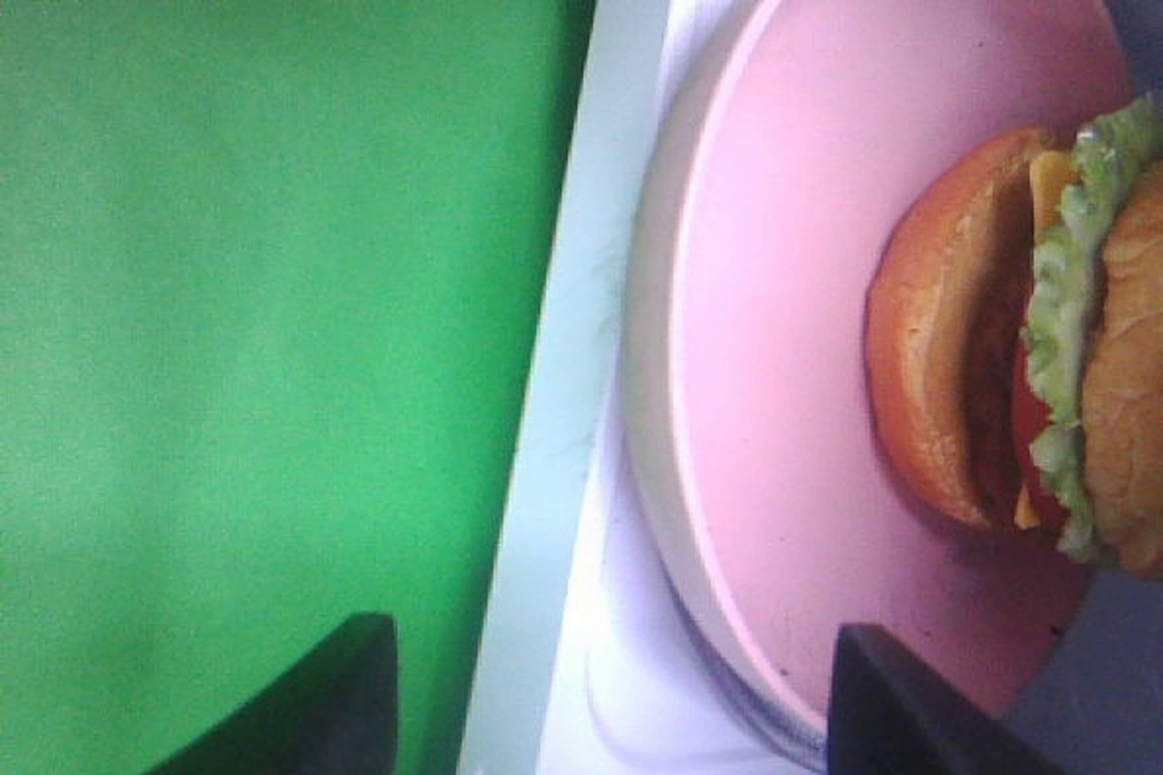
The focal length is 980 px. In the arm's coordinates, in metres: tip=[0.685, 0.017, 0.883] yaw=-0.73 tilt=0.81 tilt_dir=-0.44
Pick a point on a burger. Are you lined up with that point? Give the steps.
Burger: at (1060, 304)
Going straight down, the gripper lands at: (222, 526)
Offset right in the picture ~ 0.128 m
Offset up in the picture ~ 0.046 m
Picture right, in the arm's axes = (cos(yaw), sin(yaw)) = (cos(-0.73), sin(-0.73)) = (0.745, -0.667)
Picture up, in the arm's axes = (-sin(yaw), cos(yaw)) = (0.667, 0.745)
Move = offset right * picture right + offset up * picture up = 0.128 * (0.745, -0.667) + 0.046 * (0.667, 0.745) = (0.126, -0.051) m
New position = tip + move = (0.685, 0.017) + (0.126, -0.051) = (0.811, -0.034) m
Distance to move = sqrt(0.126**2 + (-0.051)**2) = 0.136 m
Lined up (within 0.02 m)? 0.136 >= 0.02, so no
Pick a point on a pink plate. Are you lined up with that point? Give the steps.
Pink plate: at (825, 108)
Going straight down, the gripper lands at: (222, 526)
Offset right in the picture ~ 0.118 m
Offset up in the picture ~ 0.089 m
Picture right, in the arm's axes = (cos(yaw), sin(yaw)) = (cos(-0.73), sin(-0.73)) = (0.745, -0.667)
Picture up, in the arm's axes = (-sin(yaw), cos(yaw)) = (0.667, 0.745)
Move = offset right * picture right + offset up * picture up = 0.118 * (0.745, -0.667) + 0.089 * (0.667, 0.745) = (0.147, -0.012) m
New position = tip + move = (0.685, 0.017) + (0.147, -0.012) = (0.832, 0.005) m
Distance to move = sqrt(0.147**2 + (-0.012)**2) = 0.147 m
Lined up (within 0.02 m)? 0.147 >= 0.02, so no
